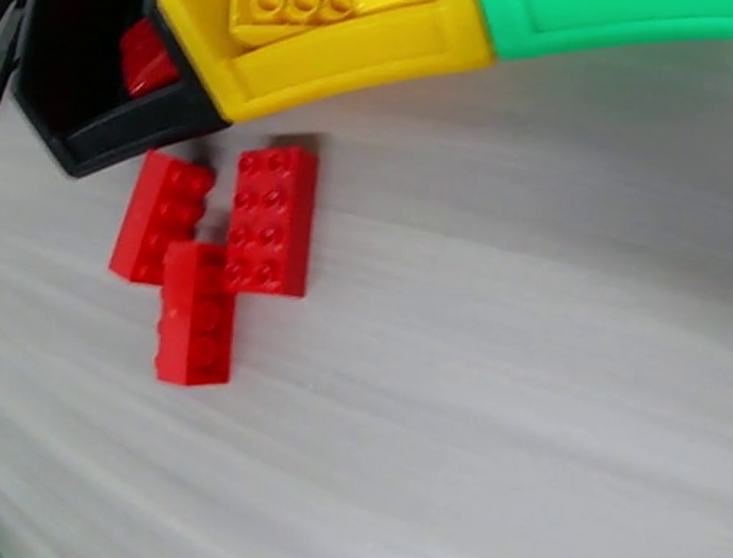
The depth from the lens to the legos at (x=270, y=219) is 25.8 cm.
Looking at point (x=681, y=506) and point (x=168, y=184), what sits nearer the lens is point (x=681, y=506).
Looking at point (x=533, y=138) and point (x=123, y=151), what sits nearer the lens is point (x=533, y=138).
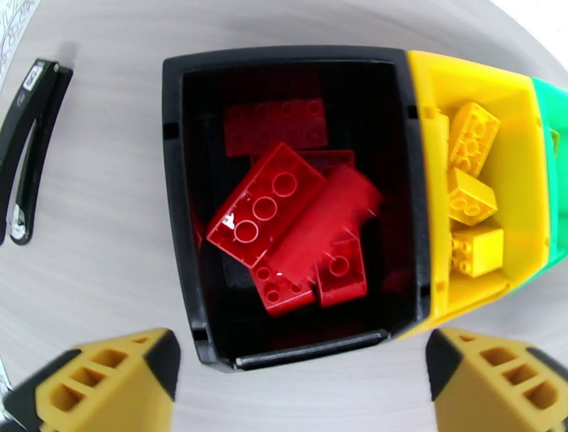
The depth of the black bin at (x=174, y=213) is 11.8 cm.
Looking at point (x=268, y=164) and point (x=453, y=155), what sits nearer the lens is point (x=268, y=164).
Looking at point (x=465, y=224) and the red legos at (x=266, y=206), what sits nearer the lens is the red legos at (x=266, y=206).
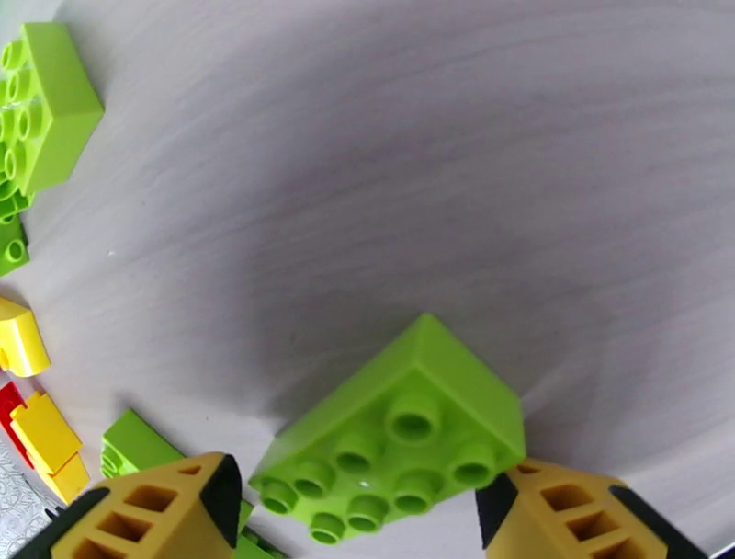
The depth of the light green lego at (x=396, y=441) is 6.2 cm.
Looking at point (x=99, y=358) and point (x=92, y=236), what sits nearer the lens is point (x=92, y=236).
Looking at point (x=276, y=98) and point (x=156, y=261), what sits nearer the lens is point (x=276, y=98).
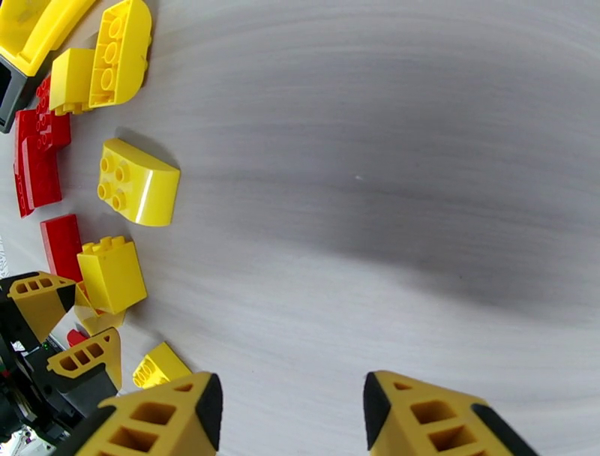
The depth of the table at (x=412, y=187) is 11.0 cm.
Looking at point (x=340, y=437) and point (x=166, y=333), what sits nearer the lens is point (x=340, y=437).
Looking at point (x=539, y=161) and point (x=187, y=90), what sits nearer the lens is point (x=539, y=161).
